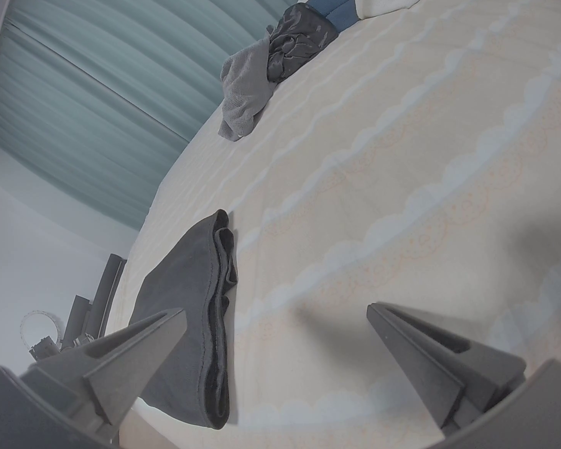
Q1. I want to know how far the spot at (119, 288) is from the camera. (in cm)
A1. About 82.2 cm

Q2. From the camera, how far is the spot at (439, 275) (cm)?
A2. About 7.7 cm

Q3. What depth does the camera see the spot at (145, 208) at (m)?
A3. About 2.061 m

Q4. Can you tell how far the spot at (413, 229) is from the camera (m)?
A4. About 0.096 m

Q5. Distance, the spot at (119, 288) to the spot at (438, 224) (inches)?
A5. About 48.0 in

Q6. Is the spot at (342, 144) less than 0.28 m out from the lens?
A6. Yes

